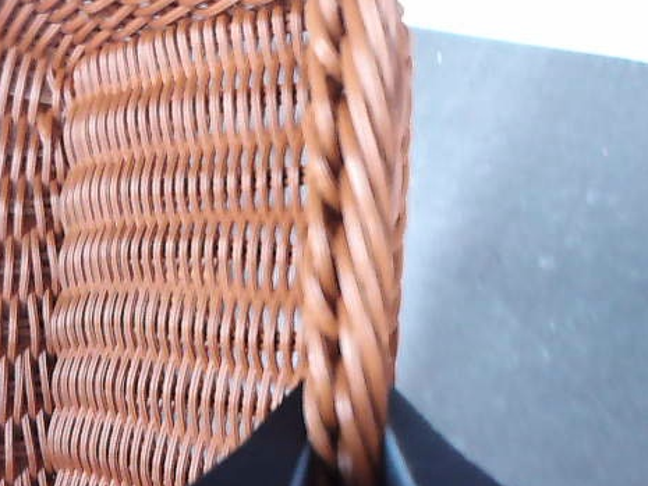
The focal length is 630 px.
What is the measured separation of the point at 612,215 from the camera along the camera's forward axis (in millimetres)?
545

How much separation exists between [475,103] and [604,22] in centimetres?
14.6

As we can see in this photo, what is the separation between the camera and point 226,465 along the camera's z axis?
0.291 feet

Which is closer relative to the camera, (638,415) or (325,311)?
(325,311)

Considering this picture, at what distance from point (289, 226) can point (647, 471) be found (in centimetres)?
36.7

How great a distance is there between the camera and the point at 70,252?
25.4 cm

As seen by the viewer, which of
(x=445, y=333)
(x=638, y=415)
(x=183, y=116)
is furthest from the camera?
(x=445, y=333)

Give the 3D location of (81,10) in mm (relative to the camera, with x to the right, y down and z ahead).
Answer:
(-89, -86, 241)

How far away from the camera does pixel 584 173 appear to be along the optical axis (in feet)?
1.892

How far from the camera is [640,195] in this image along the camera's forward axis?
0.551 m

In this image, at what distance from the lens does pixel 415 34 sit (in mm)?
736

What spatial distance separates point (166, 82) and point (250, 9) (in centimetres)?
4.2

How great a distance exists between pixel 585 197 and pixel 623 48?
0.189 meters

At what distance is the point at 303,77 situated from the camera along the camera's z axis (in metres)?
0.205

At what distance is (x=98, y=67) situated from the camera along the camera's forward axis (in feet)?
0.841

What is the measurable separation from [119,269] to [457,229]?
15.26 inches

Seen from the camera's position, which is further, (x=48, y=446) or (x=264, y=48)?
(x=48, y=446)

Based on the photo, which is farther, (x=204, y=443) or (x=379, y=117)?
(x=204, y=443)

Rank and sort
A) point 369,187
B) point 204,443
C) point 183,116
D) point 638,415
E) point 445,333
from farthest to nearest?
point 445,333 > point 638,415 > point 183,116 > point 204,443 > point 369,187

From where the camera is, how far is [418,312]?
0.529m

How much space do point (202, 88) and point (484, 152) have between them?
0.437m

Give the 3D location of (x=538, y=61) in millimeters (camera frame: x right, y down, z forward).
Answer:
(229, -193, 670)

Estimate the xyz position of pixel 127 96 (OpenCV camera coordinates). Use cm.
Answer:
(-7.5, -5.6, 24.7)
